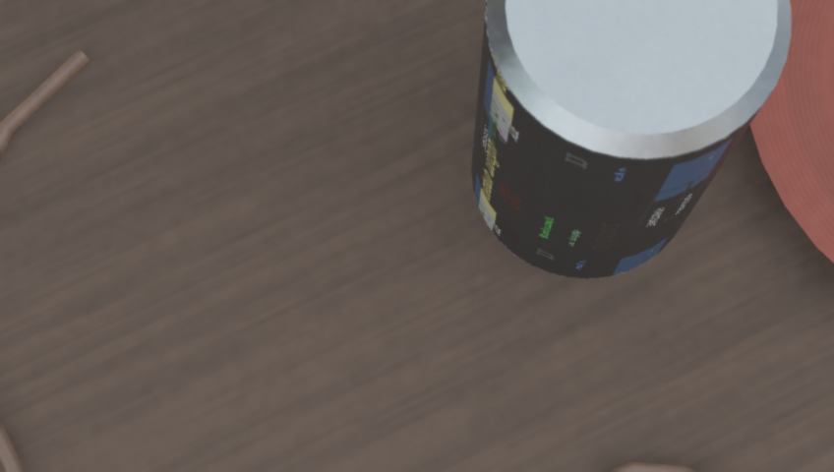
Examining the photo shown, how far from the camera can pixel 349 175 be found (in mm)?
414

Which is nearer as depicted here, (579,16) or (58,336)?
(579,16)

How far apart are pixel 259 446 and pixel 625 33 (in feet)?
0.555

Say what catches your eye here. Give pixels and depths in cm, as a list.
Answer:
- can (613, 120): 28.8 cm

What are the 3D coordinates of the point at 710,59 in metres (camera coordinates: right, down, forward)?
(0.062, -0.037, 0.292)

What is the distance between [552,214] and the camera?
346mm

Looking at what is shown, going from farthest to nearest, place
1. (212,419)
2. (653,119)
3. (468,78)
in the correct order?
1. (468,78)
2. (212,419)
3. (653,119)

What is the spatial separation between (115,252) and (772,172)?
0.633 feet

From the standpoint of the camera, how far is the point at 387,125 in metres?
0.418

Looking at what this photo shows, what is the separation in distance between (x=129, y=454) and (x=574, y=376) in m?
0.129

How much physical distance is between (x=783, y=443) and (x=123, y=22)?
0.768ft

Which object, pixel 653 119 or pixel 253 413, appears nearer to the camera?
pixel 653 119

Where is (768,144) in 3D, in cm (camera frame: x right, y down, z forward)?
(10.2, -2.7, 39.9)

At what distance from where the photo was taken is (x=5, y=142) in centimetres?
41.4

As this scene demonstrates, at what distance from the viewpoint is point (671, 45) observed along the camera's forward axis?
0.293 m

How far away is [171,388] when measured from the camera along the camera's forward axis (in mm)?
398

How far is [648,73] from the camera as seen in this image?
11.46 inches

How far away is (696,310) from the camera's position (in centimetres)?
40.2
